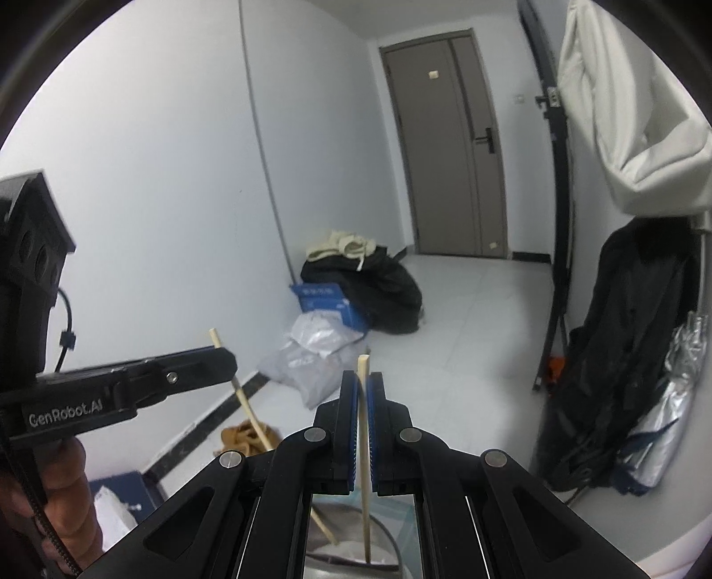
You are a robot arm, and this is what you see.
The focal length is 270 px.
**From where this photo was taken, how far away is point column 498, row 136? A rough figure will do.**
The depth is 63 in.

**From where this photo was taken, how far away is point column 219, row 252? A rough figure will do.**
The depth is 38 in.

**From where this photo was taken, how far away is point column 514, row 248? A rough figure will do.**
The depth is 79 in.

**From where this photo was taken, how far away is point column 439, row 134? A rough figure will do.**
The depth is 73 in.

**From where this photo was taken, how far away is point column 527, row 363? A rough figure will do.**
The depth is 40 in.

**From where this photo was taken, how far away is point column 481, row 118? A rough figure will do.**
The depth is 63 in.

